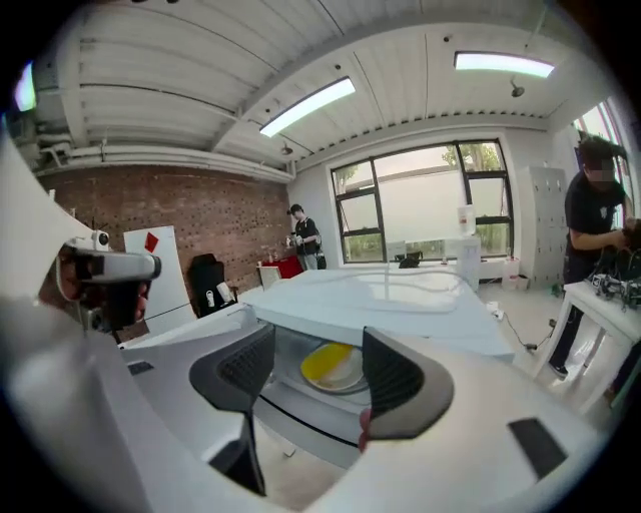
the surface at 364,124 distance to camera = 2.1 m
distance from camera to the surface at 263,219 = 3.0 m
line length the surface at 428,153 to the surface at 259,138 = 3.1 m
